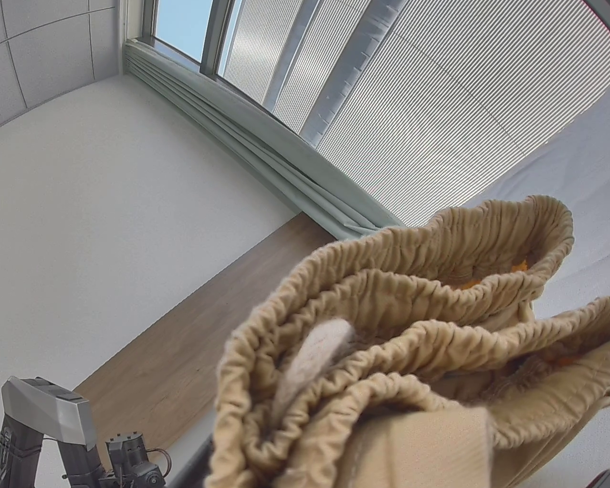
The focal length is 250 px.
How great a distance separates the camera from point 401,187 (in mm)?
1123

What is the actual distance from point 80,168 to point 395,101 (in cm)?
161.5

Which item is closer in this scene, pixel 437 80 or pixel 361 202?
pixel 437 80

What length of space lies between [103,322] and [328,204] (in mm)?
1142

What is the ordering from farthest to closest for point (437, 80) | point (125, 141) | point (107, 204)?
point (125, 141)
point (107, 204)
point (437, 80)

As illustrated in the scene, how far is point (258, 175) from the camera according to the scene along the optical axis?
4.724 ft

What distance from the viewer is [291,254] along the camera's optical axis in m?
1.233

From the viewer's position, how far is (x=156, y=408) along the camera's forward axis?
0.642 metres

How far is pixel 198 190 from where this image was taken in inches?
50.04

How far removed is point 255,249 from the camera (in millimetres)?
1175

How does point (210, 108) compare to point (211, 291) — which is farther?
point (210, 108)

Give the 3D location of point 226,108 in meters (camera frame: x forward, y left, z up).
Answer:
(1.292, 0.420, 0.786)

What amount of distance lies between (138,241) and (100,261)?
0.199 m

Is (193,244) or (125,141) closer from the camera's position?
(193,244)

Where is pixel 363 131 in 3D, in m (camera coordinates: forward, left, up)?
(1.097, -0.274, 0.513)

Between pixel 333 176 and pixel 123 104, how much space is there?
5.341ft

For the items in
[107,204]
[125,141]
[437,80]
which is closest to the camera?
[437,80]

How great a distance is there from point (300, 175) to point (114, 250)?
0.960 m

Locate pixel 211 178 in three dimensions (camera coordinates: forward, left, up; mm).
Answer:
(1352, 525, 386)

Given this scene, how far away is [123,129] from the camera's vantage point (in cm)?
129.5

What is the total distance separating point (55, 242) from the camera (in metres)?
0.784

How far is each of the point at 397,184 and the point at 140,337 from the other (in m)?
1.269

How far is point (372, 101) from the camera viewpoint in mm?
1013
